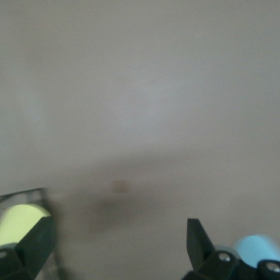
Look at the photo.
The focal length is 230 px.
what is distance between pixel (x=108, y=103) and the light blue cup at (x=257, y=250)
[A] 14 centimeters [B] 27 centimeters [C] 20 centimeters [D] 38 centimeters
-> [D] 38 centimeters
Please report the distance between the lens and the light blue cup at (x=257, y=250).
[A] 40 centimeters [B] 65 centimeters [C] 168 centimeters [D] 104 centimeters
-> [A] 40 centimeters
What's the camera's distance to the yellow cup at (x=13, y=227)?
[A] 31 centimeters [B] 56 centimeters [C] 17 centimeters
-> [A] 31 centimeters
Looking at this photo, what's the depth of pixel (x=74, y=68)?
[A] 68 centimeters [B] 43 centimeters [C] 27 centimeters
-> [B] 43 centimeters
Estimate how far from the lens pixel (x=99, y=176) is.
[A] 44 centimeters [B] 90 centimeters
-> [A] 44 centimeters
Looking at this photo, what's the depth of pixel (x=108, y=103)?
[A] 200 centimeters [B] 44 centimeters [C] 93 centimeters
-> [B] 44 centimeters
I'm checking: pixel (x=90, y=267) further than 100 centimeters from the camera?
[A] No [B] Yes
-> [A] No
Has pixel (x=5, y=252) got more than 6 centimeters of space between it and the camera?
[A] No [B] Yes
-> [B] Yes
